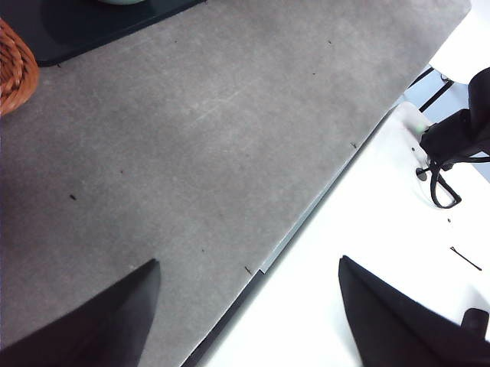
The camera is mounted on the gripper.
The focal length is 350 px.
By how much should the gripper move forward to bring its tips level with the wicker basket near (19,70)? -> Roughly 133 mm.
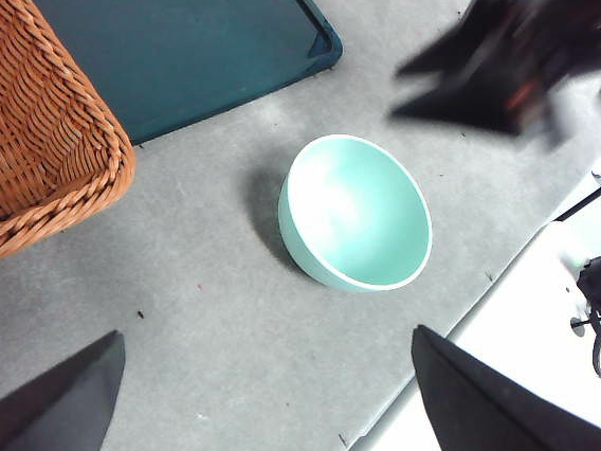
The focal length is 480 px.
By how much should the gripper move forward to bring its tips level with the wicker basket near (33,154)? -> Roughly 193 mm.
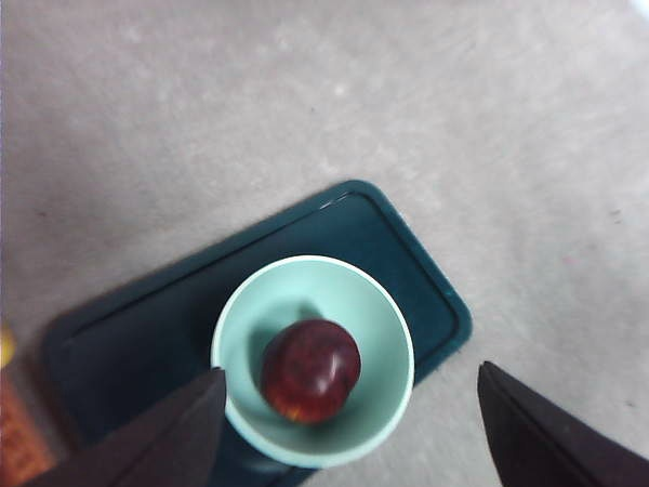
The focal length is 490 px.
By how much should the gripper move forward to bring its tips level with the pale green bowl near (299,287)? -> Roughly 203 mm.
